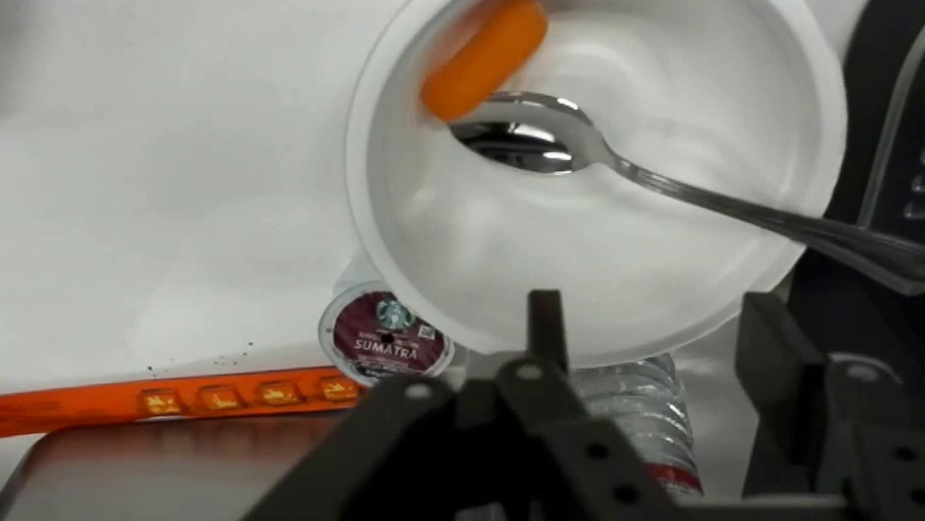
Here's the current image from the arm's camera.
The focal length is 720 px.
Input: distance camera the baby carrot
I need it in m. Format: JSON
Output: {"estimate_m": 0.239}
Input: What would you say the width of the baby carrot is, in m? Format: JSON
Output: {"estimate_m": 0.018}
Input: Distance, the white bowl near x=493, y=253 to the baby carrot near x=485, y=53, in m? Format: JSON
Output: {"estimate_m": 0.083}
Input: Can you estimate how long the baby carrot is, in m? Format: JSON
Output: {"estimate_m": 0.051}
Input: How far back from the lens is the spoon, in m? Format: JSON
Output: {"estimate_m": 0.262}
